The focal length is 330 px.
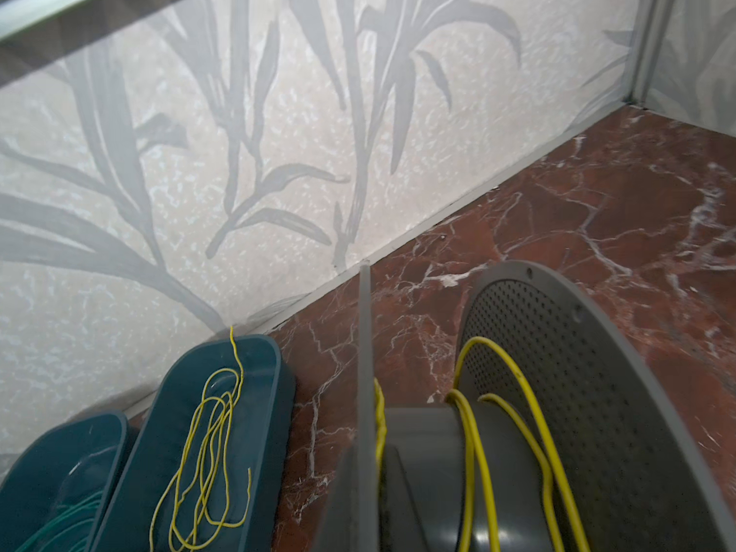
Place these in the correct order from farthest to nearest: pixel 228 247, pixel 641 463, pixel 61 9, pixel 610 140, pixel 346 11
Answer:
1. pixel 610 140
2. pixel 228 247
3. pixel 346 11
4. pixel 61 9
5. pixel 641 463

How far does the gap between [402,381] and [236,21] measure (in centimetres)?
39.0

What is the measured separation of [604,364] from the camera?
0.09 m

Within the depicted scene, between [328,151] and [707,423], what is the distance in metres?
0.46

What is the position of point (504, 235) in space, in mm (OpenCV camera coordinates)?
(196, -55, 468)

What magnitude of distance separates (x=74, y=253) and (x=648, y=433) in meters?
0.49

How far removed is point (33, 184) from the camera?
1.065ft

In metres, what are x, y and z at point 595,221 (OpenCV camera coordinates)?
(0.304, -0.067, 0.435)

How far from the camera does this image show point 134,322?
0.45 metres

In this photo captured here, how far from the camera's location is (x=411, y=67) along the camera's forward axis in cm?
41.9

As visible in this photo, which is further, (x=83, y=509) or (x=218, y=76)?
(x=83, y=509)

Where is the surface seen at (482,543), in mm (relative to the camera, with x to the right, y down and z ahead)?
(36, 79, 103)

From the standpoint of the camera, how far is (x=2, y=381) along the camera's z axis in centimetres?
41.3

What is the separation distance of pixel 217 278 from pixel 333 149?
23.0cm

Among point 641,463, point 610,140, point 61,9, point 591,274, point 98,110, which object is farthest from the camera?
point 610,140

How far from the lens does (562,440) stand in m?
0.10

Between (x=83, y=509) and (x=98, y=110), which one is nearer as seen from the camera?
(x=98, y=110)

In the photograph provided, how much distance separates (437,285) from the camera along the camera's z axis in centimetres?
45.2

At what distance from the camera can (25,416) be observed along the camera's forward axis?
1.482 feet

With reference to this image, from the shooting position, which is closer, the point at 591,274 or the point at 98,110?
the point at 98,110

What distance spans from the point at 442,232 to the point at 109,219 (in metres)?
0.42

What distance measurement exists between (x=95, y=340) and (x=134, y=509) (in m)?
0.21

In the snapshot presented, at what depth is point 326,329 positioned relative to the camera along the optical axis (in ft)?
1.53
